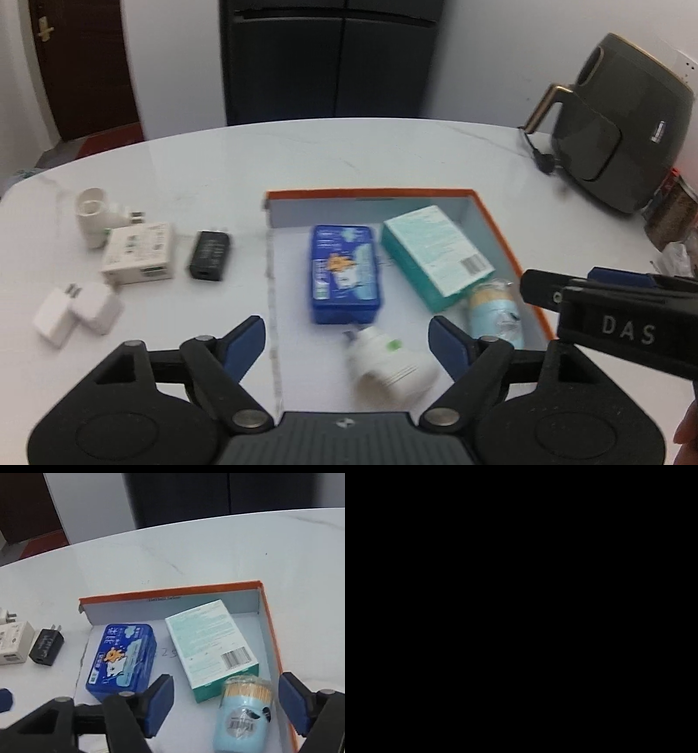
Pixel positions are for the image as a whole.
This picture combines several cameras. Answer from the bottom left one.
Input: Is the blue tin @ 122,656 nearer to the point the photo was taken from than the light blue toothpick jar @ 243,720? (yes/no)
Output: No
Input: I'm trying to figure out if pixel 227,632 or pixel 212,741 is closer to the camera. Which? Reply in plain English.
Output: Pixel 212,741 is closest.
Input: dist pixel 0,591 to pixel 227,632 (centimetres)? Reply in plain English.
Output: Close to 47.2 centimeters.
Input: How far does the camera sit from the teal box @ 212,647 (centimetres)? Reply in plain English.
Output: It's about 29.4 centimeters away.
